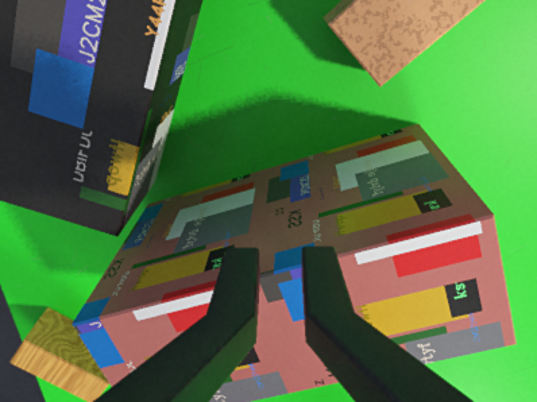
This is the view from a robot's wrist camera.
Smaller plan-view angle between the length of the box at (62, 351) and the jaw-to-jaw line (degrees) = 37°
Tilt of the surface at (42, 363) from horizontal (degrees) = 0°
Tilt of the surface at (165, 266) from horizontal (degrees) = 90°
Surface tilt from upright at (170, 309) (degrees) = 89°
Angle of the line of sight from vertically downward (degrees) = 26°
